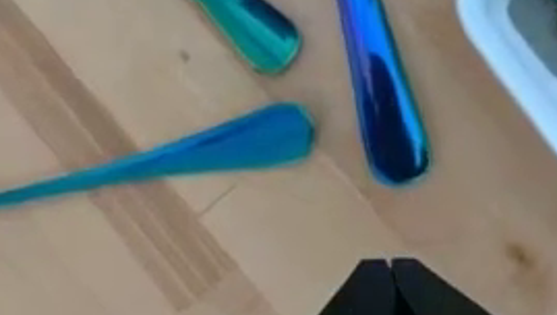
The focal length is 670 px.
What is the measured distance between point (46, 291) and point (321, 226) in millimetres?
99

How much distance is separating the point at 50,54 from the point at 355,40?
0.332 ft

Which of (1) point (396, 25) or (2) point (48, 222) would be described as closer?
(1) point (396, 25)

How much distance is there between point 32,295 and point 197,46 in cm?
10.5

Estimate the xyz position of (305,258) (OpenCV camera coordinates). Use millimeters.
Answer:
(9, 33, 221)

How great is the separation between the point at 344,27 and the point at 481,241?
0.080 m

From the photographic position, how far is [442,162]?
0.687ft

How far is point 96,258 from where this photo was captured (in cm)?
23.4

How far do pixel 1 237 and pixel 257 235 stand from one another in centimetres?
9.1

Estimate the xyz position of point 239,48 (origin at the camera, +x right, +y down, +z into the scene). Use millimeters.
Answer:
(-12, -35, 216)

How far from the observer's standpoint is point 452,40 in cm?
20.5

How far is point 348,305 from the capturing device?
8.4 centimetres

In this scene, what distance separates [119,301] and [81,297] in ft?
0.044

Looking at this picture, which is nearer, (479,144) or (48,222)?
(479,144)

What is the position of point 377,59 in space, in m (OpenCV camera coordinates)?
(0.031, -0.030, 0.206)

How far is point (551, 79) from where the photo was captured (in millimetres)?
195

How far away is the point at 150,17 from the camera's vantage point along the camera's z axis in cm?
22.1

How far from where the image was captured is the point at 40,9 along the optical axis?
8.96 inches

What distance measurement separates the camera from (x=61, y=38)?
227 mm

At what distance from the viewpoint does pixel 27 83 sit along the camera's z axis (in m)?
0.231
